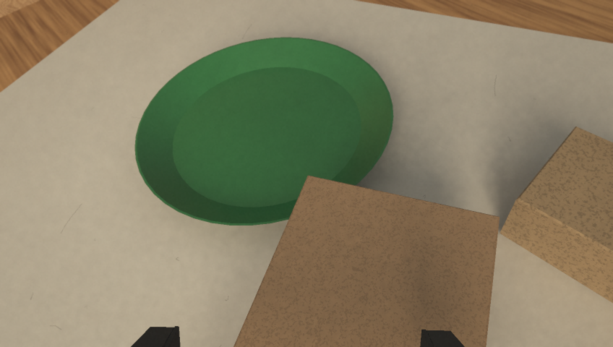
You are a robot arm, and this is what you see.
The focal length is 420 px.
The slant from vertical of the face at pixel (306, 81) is 90°.
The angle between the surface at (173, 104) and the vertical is 56°.
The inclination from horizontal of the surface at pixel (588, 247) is 90°.
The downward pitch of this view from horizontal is 52°.
